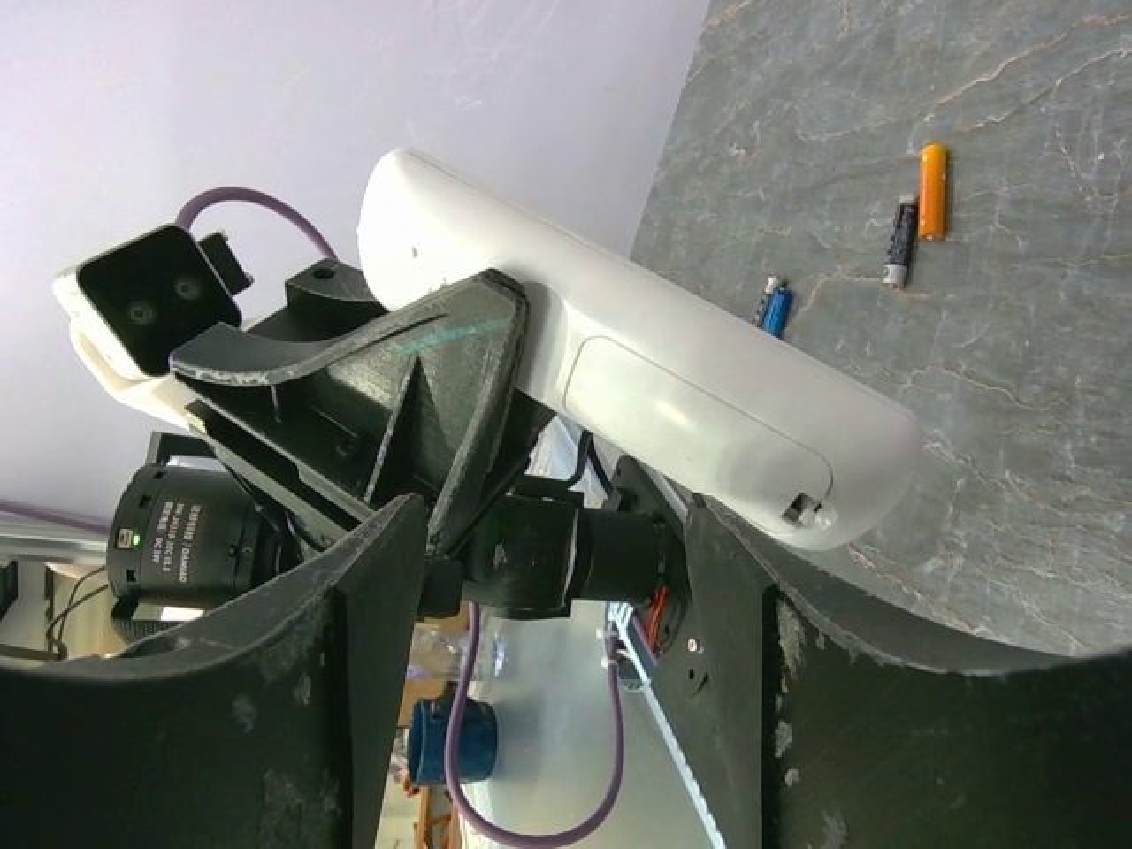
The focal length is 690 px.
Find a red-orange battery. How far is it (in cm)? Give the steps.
Location: (933, 158)
Edge pixels: (931, 239), (934, 144)
Apparent size = sqrt((934 - 931)**2 + (239 - 144)**2) = 95 px
Actual size ~ 4.4 cm
Depth = focal length * actual size / apparent size = 690 * 4.4 / 95 = 32.0 cm
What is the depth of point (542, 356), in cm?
16.1
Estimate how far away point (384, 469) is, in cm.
18.8
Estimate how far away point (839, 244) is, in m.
0.369
